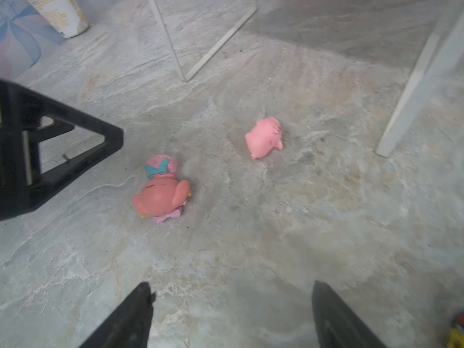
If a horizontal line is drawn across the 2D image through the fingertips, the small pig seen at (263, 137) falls above it.
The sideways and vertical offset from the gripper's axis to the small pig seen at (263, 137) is 2.8 cm to the right and 0.8 cm up.
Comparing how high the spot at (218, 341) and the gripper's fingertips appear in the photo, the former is lower.
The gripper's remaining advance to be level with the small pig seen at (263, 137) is 16.5 cm.
